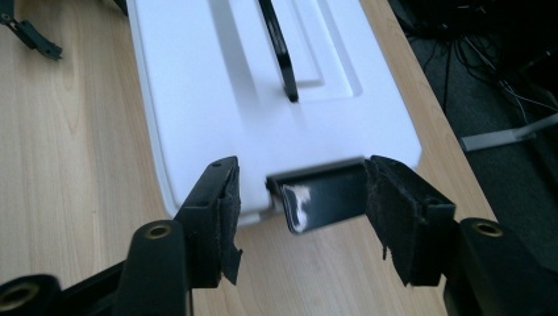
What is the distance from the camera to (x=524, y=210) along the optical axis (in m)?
1.263

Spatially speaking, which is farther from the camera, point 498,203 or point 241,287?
point 498,203

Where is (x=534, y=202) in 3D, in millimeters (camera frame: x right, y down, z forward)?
(1172, 203, 1299)

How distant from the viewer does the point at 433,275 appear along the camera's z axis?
74 mm

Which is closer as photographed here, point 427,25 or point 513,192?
point 513,192

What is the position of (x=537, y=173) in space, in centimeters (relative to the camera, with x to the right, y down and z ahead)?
(124.7, 7.4, 136.7)

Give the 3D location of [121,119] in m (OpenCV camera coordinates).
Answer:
(-0.167, -0.041, 0.303)

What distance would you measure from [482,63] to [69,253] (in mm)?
1884

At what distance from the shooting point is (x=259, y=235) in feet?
0.982

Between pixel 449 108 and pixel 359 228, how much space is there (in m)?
1.273

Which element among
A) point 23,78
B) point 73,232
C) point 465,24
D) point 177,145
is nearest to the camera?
point 177,145

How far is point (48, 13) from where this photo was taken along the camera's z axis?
318 mm

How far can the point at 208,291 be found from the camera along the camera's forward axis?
26.8cm

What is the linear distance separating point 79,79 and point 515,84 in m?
1.914

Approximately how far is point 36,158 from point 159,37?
193 millimetres

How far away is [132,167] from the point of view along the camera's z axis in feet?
0.944

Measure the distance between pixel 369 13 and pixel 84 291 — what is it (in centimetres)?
51.9

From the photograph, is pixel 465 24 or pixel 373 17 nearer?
pixel 373 17

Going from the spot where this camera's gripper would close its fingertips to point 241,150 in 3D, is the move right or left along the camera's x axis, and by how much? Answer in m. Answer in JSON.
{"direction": "left", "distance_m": 0.031}

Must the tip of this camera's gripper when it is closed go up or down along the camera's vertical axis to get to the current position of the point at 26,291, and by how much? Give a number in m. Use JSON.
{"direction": "down", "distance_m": 0.019}

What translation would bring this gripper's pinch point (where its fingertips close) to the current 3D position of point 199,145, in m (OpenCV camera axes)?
(-0.055, -0.014, 0.054)

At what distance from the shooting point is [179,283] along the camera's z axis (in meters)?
0.051

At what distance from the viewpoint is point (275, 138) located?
0.180m

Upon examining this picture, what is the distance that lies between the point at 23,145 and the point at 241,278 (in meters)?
0.243

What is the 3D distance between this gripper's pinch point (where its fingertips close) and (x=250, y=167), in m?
0.062

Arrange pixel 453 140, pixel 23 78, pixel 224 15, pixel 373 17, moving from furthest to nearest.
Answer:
pixel 373 17
pixel 453 140
pixel 23 78
pixel 224 15

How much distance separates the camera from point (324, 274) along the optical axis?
304mm
